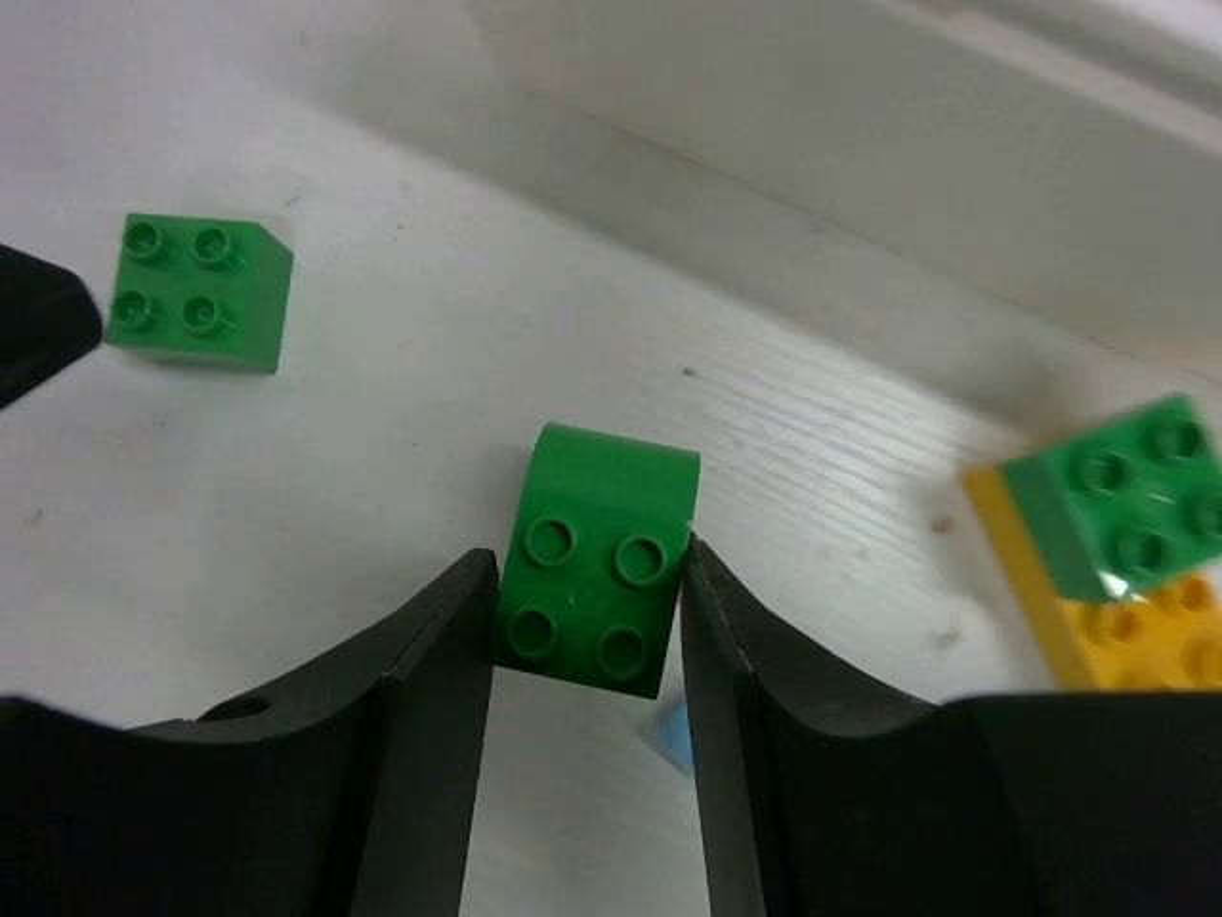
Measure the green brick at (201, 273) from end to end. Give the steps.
Real span: about 3.3 cm
Endpoints: (191, 361), (209, 217)
Apparent span = sqrt((209 - 191)^2 + (361 - 217)^2) = 145 px
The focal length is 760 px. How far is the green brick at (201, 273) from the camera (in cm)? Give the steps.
Distance from the camera = focal length * real span / apparent span = 760 * 3.3 / 145 = 17.3 cm
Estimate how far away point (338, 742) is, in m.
0.06
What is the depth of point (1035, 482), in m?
0.15
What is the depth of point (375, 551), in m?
0.18
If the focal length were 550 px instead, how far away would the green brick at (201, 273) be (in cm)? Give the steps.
Distance from the camera = focal length * real span / apparent span = 550 * 3.3 / 145 = 12.5 cm
